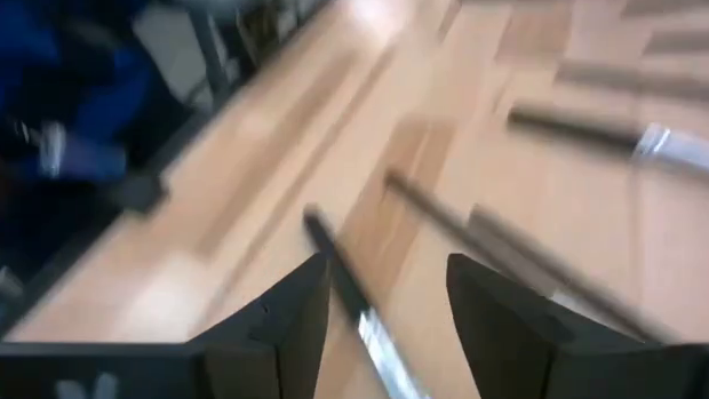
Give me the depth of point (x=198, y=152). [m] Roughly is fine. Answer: 0.26 m
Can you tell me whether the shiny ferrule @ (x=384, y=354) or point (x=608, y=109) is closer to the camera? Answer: The shiny ferrule @ (x=384, y=354)
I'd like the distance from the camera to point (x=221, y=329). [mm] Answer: 62 mm
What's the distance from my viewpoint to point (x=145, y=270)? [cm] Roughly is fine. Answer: 20 cm
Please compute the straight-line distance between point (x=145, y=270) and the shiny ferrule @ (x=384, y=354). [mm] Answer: 141 mm
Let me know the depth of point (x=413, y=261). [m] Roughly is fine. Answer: 0.17 m
